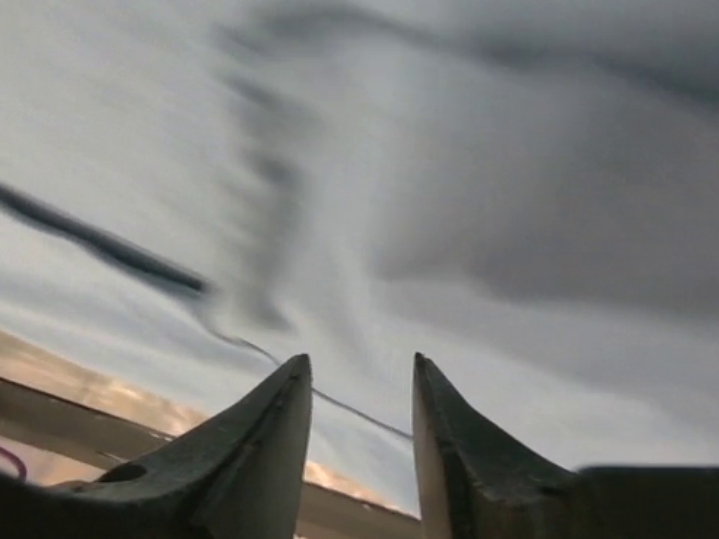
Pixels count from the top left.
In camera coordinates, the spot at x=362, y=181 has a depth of 15 cm.
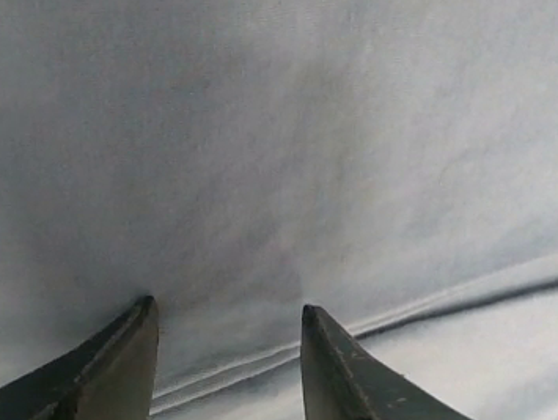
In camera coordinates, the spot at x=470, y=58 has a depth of 15 cm.
